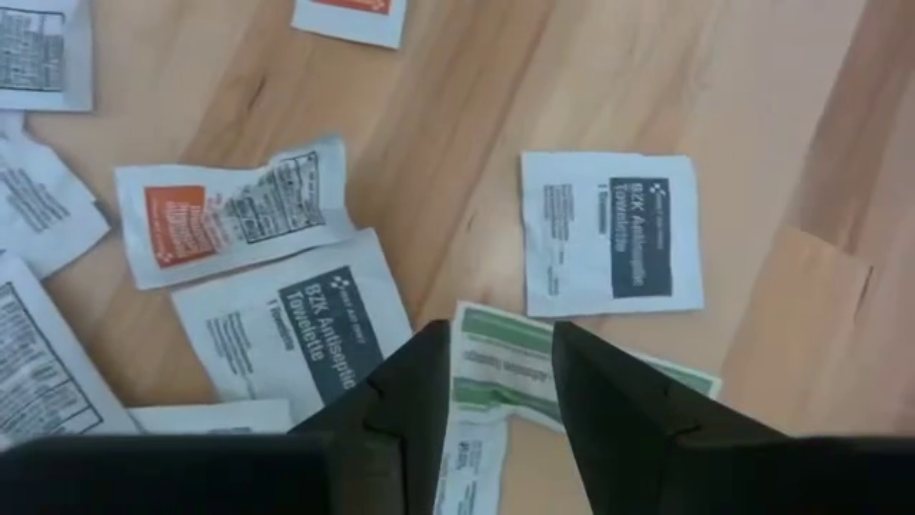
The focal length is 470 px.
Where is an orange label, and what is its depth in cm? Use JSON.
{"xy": [176, 202], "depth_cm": 12.4}
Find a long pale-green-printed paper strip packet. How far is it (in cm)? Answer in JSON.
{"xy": [503, 384], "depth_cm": 13.8}
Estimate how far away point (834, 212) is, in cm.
15.6
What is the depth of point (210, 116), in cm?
12.8
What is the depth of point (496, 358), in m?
0.138
